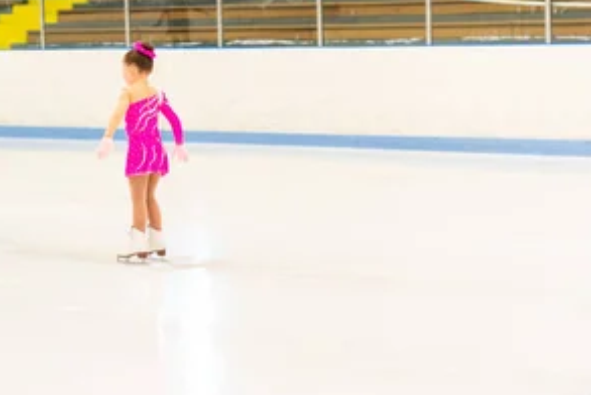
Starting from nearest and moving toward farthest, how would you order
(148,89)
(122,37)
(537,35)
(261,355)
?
(261,355)
(148,89)
(537,35)
(122,37)

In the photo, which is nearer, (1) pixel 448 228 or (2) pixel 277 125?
(1) pixel 448 228

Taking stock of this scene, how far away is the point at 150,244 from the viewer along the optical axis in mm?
6539

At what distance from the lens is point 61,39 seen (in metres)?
13.6

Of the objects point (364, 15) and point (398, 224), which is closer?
point (398, 224)

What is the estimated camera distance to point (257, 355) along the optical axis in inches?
182

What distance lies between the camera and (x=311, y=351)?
184 inches

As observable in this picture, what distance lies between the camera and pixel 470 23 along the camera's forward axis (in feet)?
37.4

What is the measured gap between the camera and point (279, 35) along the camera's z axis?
12.4 m

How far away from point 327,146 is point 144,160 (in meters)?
5.79

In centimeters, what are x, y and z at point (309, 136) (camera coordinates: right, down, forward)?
(11, -46, 1230)

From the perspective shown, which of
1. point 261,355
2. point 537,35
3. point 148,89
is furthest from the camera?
point 537,35

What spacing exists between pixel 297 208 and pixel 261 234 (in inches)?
39.6

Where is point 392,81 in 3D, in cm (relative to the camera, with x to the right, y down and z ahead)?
(70, -84, 1183)

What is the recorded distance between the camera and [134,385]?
4215mm

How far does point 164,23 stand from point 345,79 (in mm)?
1763

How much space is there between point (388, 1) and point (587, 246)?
5394 mm

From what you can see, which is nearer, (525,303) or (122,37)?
(525,303)

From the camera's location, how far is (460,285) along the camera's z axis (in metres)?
5.81

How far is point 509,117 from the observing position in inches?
443

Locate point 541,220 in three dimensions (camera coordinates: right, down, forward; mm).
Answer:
(1135, 108, 7594)

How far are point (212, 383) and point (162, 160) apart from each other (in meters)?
2.43

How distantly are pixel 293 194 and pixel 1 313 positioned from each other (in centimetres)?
380
